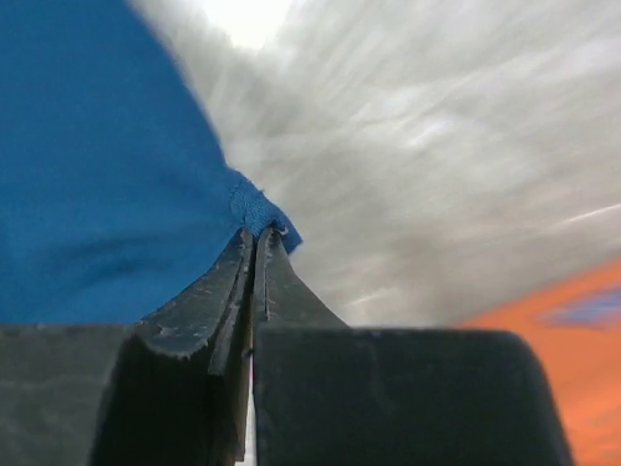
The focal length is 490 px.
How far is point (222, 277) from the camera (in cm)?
10.3
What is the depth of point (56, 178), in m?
0.303
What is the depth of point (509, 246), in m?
0.354
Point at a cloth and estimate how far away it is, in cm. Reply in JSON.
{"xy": [47, 170], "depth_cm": 30.3}
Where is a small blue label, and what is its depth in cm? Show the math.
Location: (597, 309)
Opposite edges: (602, 291), (611, 321)
Span in pixels = √((611 − 602)² + (321 − 291)²) = 31 px
Physical span ≈ 2.2 cm
Distance from the camera = focal length × physical span / span in pixels = 490 × 2.2 / 31 = 34.8 cm
